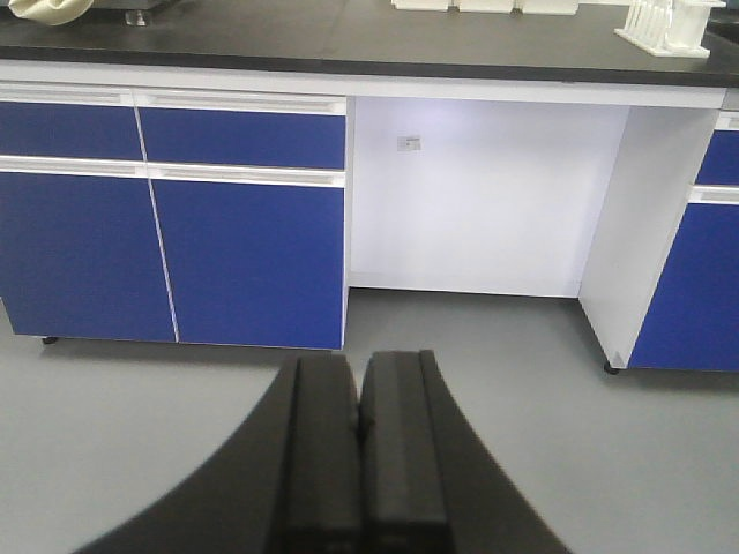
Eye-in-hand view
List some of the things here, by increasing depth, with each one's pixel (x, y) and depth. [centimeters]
- white container: [662, 28], 106.7 cm
- blue cabinet: [211, 136], 108.9 cm
- blue cabinet: [91, 132], 109.5 cm
- blue cabinet: [692, 319], 120.7 cm
- blue cabinet: [249, 264], 123.5 cm
- blue cabinet: [80, 256], 124.6 cm
- white electrical outlet: [404, 143], 141.0 cm

